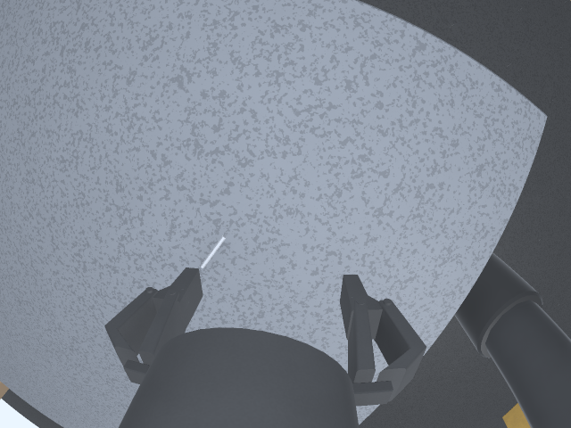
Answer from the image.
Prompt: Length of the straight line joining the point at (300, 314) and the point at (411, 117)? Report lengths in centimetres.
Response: Looks like 17.7 cm.

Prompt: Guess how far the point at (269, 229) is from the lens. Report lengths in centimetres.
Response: Roughly 20.5 cm from the viewpoint.

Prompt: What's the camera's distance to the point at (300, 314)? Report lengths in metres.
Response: It's roughly 0.230 m from the lens.

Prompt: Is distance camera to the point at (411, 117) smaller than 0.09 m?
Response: no

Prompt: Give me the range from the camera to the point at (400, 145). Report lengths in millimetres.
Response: 180 mm from the camera.

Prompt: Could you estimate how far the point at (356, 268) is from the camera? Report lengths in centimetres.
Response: 21.3 cm, roughly.

